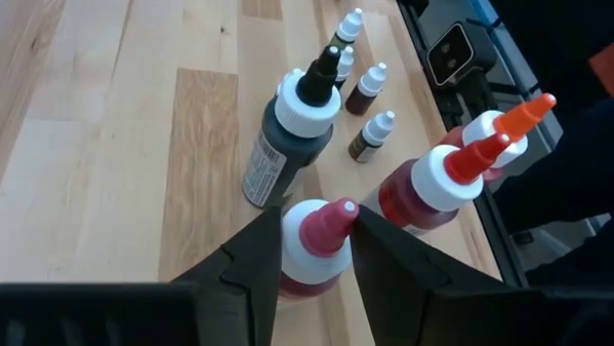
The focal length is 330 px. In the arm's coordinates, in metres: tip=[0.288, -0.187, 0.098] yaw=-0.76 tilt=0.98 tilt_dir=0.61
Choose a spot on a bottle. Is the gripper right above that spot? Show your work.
Bottle: pixel (312, 253)
Where the gripper would land: (318, 222)
Gap right in the picture ≈ -0.002 m
Gap up in the picture ≈ -0.008 m
Picture right, in the arm's axes = (cos(yaw), sin(yaw)) = (cos(-0.76), sin(-0.76)) = (0.725, -0.689)
Picture up, in the arm's axes = (-sin(yaw), cos(yaw)) = (0.689, 0.725)
Move = gap right × picture right + gap up × picture up = -0.002 × (0.725, -0.689) + (-0.008) × (0.689, 0.725) = (-0.007, -0.004) m
Goal = tip + move = (0.288, -0.187) + (-0.007, -0.004) = (0.281, -0.191) m
Distance to move = √((-0.007)² + (-0.004)²) = 0.008 m
Lined up (within 0.02 m)? 0.008 < 0.02, so yes
